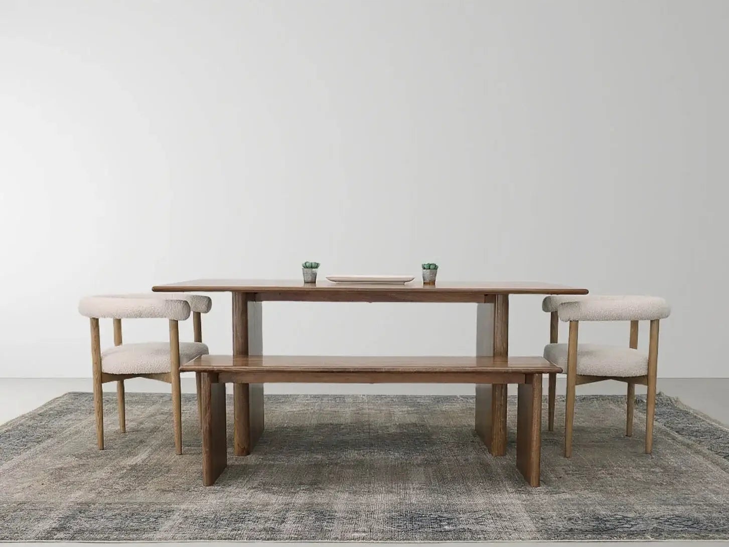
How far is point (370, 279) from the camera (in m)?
4.00
